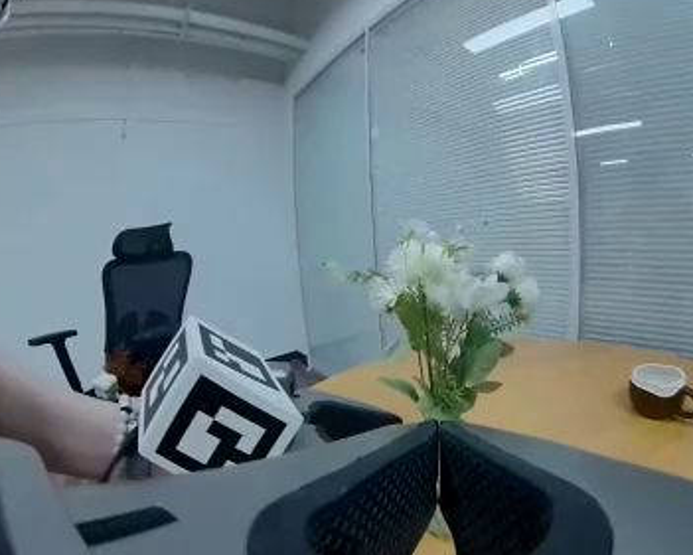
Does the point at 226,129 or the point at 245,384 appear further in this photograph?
the point at 226,129

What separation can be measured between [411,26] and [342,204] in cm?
105.9

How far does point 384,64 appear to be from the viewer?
1.41 meters

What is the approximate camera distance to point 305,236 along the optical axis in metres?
2.38

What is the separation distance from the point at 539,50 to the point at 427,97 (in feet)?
1.77

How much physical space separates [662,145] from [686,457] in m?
0.78

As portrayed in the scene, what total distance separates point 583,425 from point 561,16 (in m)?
1.20

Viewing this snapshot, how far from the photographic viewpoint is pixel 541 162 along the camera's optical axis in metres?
0.78

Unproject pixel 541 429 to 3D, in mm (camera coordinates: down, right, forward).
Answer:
(239, 282, 355)

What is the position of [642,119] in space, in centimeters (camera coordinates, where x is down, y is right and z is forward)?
(-45.9, 76.8, 49.3)

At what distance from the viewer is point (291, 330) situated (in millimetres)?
2586

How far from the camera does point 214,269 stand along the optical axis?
2330 mm

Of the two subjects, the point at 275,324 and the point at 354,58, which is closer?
the point at 354,58

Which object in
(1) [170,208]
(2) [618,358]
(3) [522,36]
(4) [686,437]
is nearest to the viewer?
(4) [686,437]

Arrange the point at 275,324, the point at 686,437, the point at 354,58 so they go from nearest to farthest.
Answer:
the point at 686,437
the point at 354,58
the point at 275,324

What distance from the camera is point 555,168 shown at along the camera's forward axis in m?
0.75

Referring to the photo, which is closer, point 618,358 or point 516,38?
point 618,358

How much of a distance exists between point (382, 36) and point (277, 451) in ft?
6.22

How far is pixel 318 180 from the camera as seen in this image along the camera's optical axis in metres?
2.09

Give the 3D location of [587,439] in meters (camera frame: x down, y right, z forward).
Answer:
(0.241, 0.326, 0.299)

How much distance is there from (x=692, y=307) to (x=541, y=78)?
34.09 inches

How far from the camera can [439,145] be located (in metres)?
1.15

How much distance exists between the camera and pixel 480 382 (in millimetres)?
235
